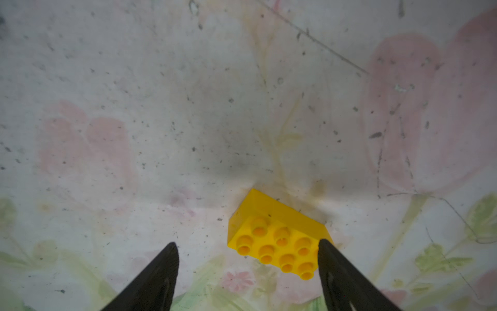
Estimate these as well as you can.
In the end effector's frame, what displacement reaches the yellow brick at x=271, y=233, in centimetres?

1.5cm to the right, 0.1cm up, 1.0cm forward

